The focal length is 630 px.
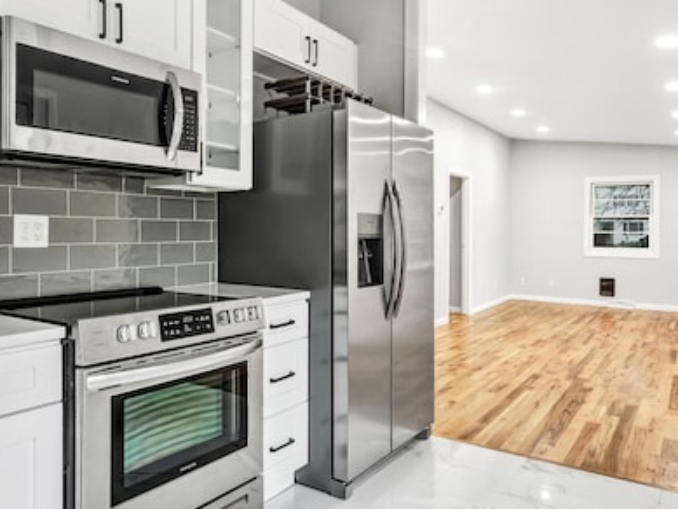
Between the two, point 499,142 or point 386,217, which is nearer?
point 386,217

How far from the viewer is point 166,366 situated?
1.89m

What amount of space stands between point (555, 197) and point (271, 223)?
827 cm

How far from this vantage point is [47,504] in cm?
164

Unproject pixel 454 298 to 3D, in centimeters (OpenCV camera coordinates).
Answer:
(160, 63, 880)

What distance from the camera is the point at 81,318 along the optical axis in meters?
1.74

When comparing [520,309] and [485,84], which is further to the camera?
[520,309]

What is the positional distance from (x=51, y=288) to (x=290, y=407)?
105 centimetres

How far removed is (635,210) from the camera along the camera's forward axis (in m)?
9.75

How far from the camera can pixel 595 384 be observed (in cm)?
479

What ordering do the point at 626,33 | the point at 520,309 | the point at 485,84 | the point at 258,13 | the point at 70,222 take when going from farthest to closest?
1. the point at 520,309
2. the point at 485,84
3. the point at 626,33
4. the point at 258,13
5. the point at 70,222

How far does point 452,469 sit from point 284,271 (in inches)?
50.2

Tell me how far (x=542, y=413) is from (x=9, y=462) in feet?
10.7

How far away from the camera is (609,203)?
390 inches

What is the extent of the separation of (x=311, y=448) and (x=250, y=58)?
1.75m

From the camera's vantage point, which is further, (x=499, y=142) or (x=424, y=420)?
(x=499, y=142)

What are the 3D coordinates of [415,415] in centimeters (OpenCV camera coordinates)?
(40, 84, 324)

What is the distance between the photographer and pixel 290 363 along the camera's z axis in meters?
2.62

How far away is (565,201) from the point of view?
399 inches

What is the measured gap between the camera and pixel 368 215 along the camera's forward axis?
282 centimetres

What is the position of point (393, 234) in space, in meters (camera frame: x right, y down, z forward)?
(0.25, -0.09, 2.95)

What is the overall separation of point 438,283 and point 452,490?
16.4 feet

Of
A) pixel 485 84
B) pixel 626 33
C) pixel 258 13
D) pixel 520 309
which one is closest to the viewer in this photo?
pixel 258 13
